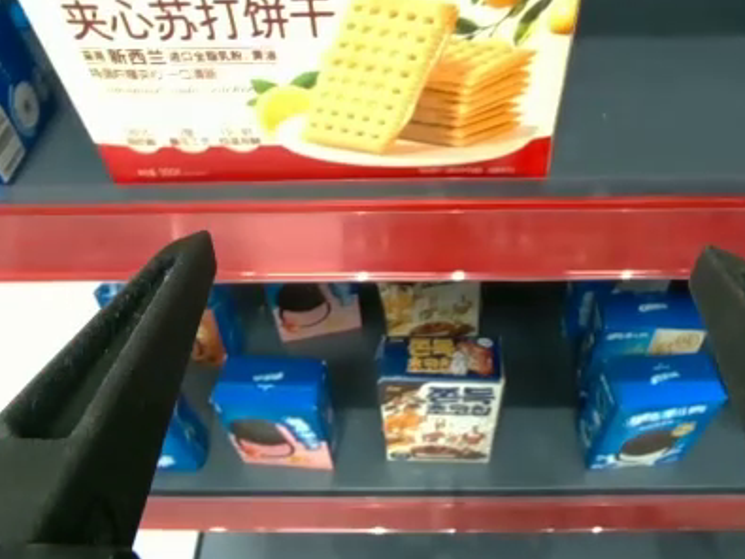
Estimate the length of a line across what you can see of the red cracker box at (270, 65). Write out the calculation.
Actual size ≈ 20.3 cm
Endpoints: (55, 65), (566, 65)
Size in the image = 566 - 55 = 511 px
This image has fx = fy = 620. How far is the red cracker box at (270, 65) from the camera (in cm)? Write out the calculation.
Depth = focal length · actual size / size in the image = 620 · 20.3 / 511 = 24.6 cm
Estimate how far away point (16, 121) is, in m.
0.303
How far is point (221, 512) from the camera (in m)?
0.627
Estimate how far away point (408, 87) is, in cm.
25.1
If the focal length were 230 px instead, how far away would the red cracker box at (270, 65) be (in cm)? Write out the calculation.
Depth = focal length · actual size / size in the image = 230 · 20.3 / 511 = 9.1 cm
